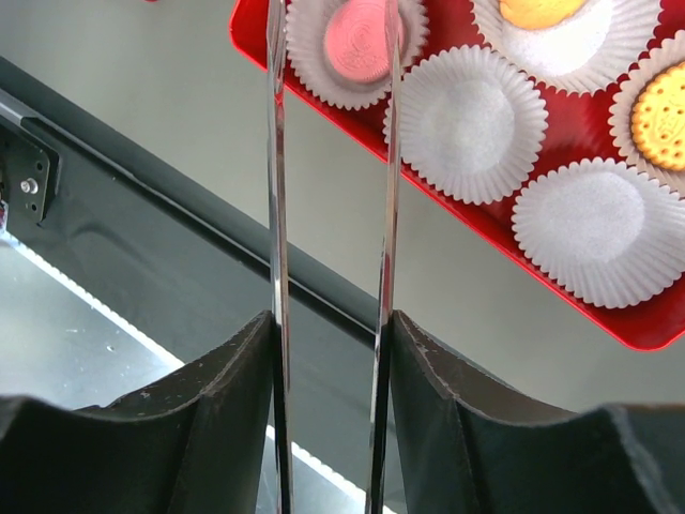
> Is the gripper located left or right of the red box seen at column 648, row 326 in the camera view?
left
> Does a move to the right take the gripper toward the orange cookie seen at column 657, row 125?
yes
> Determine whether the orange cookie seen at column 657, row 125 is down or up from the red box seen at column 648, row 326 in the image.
up
